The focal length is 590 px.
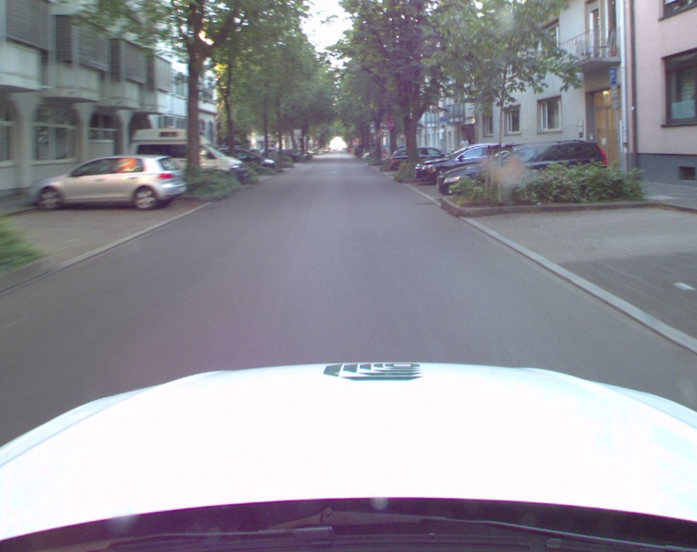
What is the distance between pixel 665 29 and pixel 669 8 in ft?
2.26

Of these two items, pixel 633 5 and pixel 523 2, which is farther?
pixel 633 5

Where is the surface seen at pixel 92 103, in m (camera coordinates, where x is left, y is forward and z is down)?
(10.27, 22.95, -6.85)

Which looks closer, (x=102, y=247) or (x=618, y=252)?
(x=618, y=252)

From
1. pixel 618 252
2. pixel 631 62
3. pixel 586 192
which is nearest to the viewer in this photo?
pixel 618 252

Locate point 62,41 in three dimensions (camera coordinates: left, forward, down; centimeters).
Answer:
(994, 1951, -803)

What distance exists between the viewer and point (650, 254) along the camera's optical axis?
779cm

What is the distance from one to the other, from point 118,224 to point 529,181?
30.3 ft

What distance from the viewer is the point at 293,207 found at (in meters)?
15.8

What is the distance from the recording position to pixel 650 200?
12888mm

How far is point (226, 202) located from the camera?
18169 mm

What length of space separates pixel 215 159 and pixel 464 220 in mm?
14402

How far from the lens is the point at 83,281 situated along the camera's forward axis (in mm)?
7644

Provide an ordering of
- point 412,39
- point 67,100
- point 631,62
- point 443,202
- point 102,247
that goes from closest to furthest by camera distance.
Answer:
point 102,247 → point 443,202 → point 631,62 → point 67,100 → point 412,39

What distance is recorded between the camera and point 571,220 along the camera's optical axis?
450 inches

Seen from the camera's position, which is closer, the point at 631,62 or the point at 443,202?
the point at 443,202

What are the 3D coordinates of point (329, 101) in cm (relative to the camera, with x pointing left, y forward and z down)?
(230, 6896, -2093)

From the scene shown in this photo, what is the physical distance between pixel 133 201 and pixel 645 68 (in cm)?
1523

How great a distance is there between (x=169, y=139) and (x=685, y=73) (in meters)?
18.7

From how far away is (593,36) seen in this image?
2035 centimetres

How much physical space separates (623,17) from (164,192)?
15089mm

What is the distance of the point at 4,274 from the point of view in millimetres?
7265

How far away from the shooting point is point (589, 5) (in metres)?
20.1
